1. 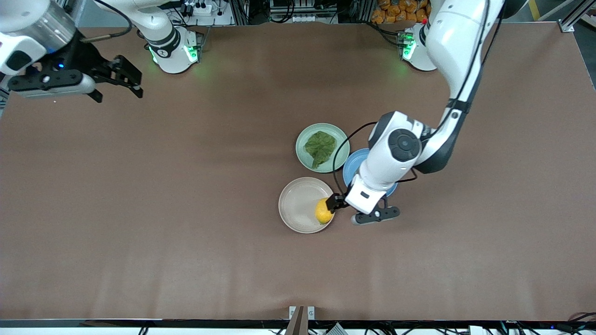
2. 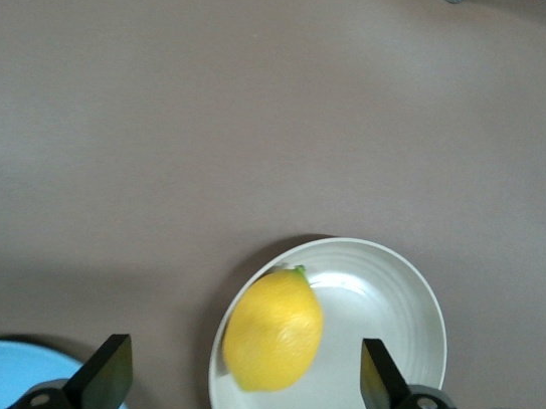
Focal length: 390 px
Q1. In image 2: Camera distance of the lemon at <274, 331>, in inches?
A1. 9.7 inches.

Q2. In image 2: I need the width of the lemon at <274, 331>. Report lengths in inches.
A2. 2.9 inches.

